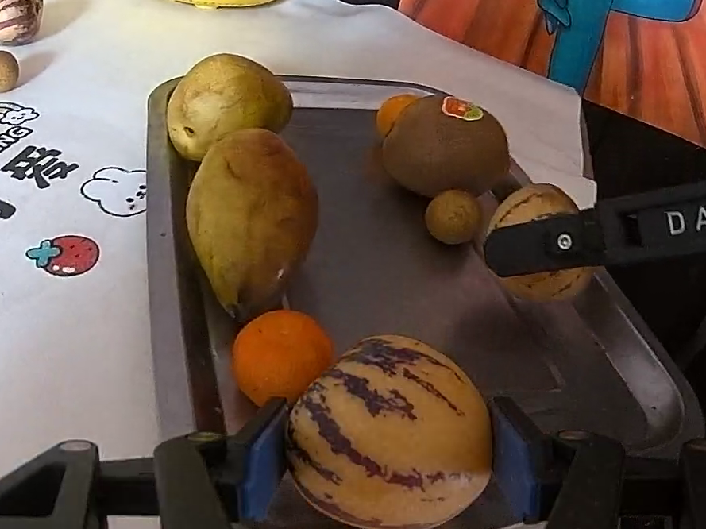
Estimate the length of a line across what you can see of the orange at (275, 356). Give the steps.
Real size ≈ 3.3 cm
Opposite edges: (241, 391), (314, 318)
Size in the image = √((314 - 241)² + (391 - 318)²) = 103 px
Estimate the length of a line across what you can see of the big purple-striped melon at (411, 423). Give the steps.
Real size ≈ 4.6 cm
Opposite edges: (319, 509), (466, 374)
Size in the image = √((466 - 319)² + (509 - 374)²) = 200 px
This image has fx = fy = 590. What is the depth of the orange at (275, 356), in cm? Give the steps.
Depth = focal length × real size / size in the image = 590 × 3.3 / 103 = 18.9 cm
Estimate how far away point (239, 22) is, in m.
0.46
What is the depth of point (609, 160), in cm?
89.3
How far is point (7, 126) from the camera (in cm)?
26.9
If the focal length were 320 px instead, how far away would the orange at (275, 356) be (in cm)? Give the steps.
Depth = focal length × real size / size in the image = 320 × 3.3 / 103 = 10.3 cm
